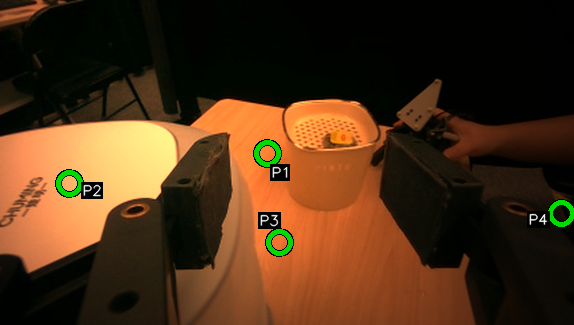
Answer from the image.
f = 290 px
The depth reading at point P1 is sixty centimetres.
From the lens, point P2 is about seventeen centimetres away.
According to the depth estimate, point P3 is forty-three centimetres from the camera.
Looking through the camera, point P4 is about one hundred nineteen centimetres away.
